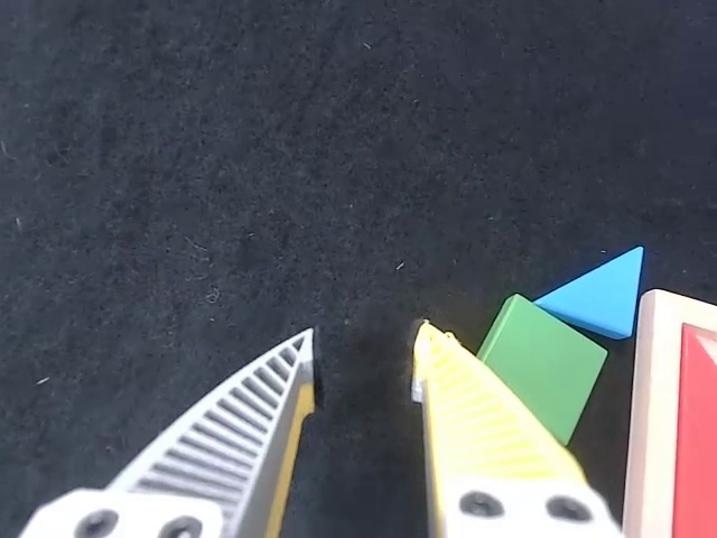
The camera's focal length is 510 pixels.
Query: Quick one: depth of point 606,120?
Result: 20.3 centimetres.
Query: How far apart are point 245,305 and point 480,296 in real space, point to point?
Result: 7.9 centimetres.
Query: please estimate depth for point 343,141
Result: 18.7 centimetres.
Query: Depth to point 351,474, please.
Result: 15.3 centimetres.
Query: How far into the scene is point 605,176, counting from the camera?
Result: 19.5 centimetres.
